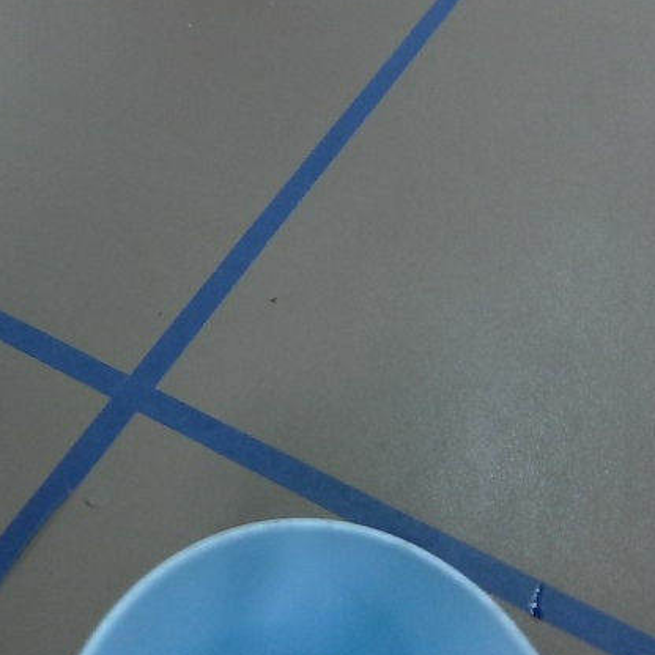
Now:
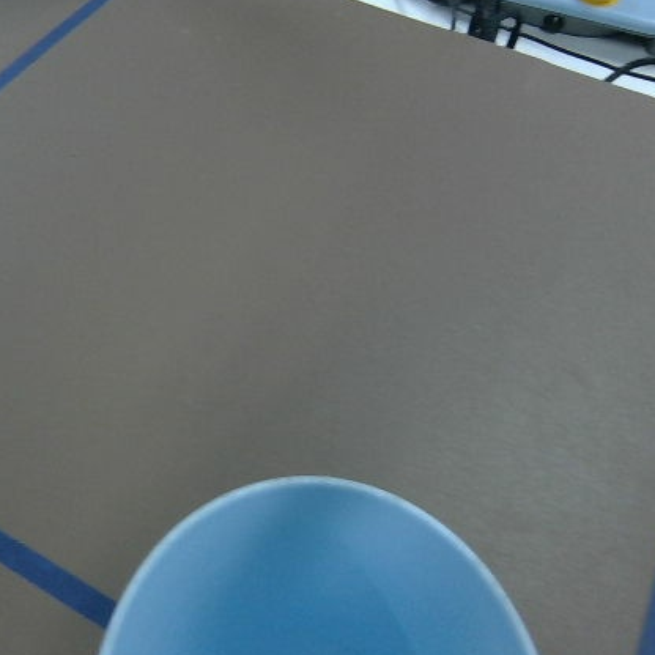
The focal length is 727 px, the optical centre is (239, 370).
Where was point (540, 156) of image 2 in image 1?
out of view
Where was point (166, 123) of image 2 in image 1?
out of view
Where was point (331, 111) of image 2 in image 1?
out of view
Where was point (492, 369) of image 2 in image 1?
[192, 52]
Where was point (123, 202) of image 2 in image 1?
out of view
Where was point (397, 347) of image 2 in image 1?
[110, 40]
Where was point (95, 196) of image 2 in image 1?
out of view
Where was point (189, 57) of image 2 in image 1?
out of view
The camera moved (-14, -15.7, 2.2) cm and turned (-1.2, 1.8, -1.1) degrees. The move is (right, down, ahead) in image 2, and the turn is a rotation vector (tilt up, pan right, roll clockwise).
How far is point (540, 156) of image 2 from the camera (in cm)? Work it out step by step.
In image 1: out of view, so can't triangulate
Depth ≈ 39.0 cm
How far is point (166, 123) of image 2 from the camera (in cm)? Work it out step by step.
In image 1: out of view, so can't triangulate
Depth ≈ 40.0 cm
